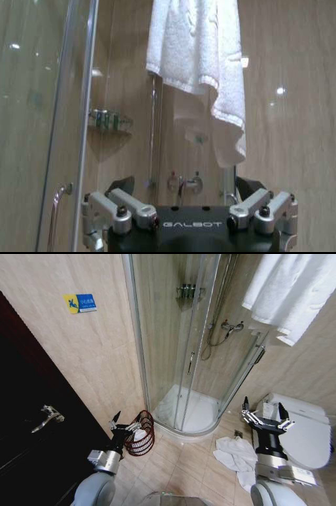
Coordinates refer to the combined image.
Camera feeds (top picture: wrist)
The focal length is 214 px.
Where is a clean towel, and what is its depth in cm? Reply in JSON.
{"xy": [195, 36], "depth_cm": 59.1}
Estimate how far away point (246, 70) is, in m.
1.329
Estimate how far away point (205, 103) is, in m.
0.609
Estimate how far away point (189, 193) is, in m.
1.268
